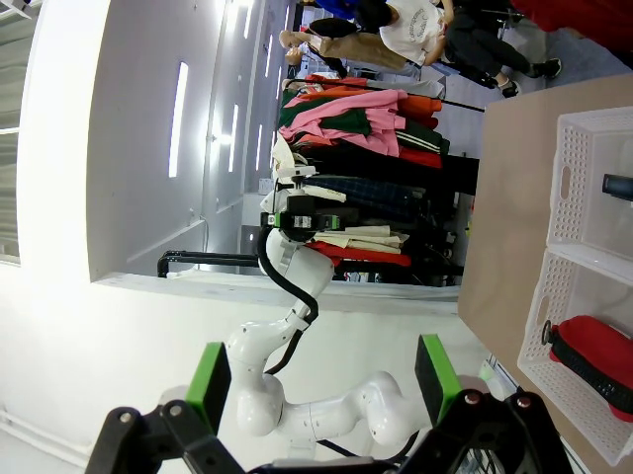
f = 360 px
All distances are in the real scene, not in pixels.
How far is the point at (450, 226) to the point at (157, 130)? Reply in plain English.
The distance is about 2.64 metres.
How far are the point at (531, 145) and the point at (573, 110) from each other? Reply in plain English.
Looks like 0.15 metres.
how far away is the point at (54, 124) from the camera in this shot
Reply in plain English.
Depth: 1.40 metres.
